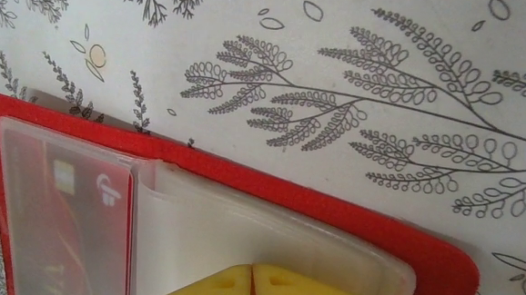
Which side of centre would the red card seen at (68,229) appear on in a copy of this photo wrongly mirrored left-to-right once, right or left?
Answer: right
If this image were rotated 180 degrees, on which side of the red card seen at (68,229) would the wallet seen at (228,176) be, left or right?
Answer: left
